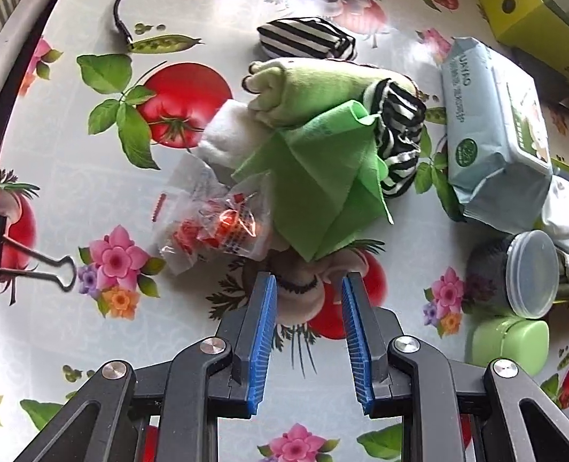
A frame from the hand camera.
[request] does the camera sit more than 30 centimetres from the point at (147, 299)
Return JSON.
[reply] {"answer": false}
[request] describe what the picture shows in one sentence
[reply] A gripper with blue-lined fingers is over a surface printed with flowers and tomatoes, with bunched fabrics and a clear wrapper in the middle and a pale green carton and lidded containers on the right.
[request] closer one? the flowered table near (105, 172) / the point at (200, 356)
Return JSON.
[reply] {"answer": "point at (200, 356)"}
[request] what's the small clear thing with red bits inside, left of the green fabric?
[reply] clear plastic wrapper with red contents
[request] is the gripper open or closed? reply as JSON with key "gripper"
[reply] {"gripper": "open"}
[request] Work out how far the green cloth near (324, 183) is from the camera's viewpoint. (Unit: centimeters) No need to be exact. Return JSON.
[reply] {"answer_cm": 18}
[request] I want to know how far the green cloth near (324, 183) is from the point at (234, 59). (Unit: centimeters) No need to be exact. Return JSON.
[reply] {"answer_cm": 12}
